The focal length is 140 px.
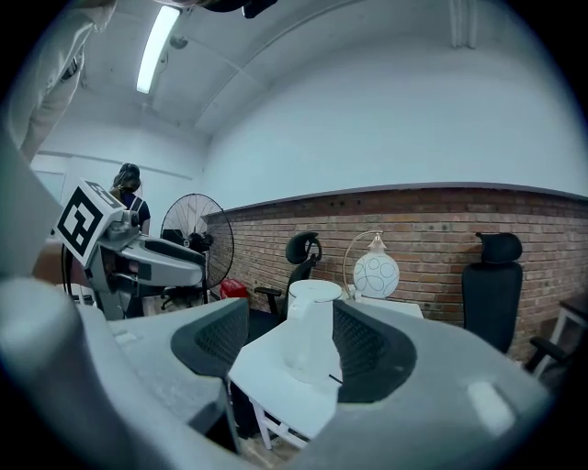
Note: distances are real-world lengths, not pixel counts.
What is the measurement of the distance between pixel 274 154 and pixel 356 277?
1.21m

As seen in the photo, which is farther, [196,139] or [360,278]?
[196,139]

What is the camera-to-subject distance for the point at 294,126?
103.5 centimetres

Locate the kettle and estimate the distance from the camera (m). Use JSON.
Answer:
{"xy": [312, 335], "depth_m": 0.241}

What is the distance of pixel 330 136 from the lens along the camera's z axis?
0.85 metres

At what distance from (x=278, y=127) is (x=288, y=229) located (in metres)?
0.99

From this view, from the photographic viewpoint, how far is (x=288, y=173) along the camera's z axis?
1.05 m

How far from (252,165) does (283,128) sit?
0.49m

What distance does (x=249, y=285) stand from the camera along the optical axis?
1.49 meters

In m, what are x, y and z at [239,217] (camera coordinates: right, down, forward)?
(-0.656, -0.198, 1.655)

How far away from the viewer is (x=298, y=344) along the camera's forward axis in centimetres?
23.1

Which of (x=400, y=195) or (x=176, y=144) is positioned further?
(x=176, y=144)

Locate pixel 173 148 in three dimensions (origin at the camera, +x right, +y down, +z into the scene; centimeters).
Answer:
(-207.1, -147.7, 174.8)

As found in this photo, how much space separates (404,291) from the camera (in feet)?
2.17

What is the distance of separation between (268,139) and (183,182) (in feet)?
6.04

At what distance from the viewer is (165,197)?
1.79 meters

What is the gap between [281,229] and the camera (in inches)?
48.87

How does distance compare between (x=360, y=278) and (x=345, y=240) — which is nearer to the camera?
(x=360, y=278)
